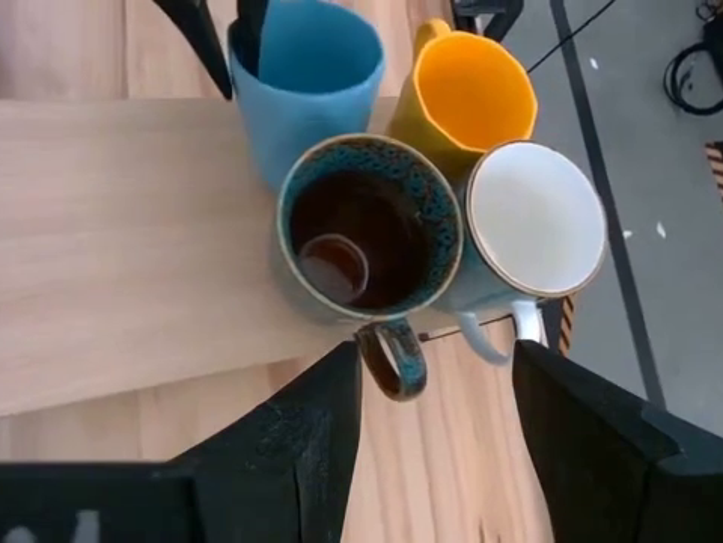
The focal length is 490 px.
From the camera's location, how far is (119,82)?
50.0 cm

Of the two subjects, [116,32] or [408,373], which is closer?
[408,373]

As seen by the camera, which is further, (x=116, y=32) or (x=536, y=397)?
(x=116, y=32)

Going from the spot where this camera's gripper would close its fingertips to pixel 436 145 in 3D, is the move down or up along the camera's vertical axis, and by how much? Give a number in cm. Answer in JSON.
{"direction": "up", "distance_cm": 10.0}

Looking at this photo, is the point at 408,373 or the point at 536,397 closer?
the point at 536,397

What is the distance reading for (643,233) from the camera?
1.74 meters

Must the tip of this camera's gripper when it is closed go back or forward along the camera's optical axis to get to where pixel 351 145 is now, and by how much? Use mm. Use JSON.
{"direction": "forward", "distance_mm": 157}

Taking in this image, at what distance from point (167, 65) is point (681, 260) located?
1886 millimetres

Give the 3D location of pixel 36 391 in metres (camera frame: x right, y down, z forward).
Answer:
(-0.187, 0.069, 0.295)

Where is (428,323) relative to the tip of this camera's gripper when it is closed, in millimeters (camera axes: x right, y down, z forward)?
(34, 21, 267)

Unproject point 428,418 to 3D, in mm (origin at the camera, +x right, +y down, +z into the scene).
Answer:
(70, 152, 500)

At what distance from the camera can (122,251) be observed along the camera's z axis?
1.073 ft

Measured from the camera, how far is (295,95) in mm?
260

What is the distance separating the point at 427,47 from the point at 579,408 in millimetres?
287

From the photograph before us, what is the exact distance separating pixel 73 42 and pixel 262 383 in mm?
381

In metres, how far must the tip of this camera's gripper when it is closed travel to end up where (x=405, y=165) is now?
0.19

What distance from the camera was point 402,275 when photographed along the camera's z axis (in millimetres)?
303

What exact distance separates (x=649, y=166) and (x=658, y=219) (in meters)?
0.22

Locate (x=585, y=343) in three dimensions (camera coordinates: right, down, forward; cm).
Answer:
(73.8, 23.6, 155.8)

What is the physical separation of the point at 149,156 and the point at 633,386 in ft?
5.52

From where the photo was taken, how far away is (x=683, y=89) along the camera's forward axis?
197.7cm

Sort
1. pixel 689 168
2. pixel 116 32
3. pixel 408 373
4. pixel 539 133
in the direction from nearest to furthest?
pixel 408 373
pixel 116 32
pixel 539 133
pixel 689 168

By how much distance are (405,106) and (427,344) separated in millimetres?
278

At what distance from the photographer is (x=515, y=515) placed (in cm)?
49.9

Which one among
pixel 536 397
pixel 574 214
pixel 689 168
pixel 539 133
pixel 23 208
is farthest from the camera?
pixel 689 168

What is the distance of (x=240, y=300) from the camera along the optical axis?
0.34 metres

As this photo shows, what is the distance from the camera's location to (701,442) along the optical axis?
59 mm
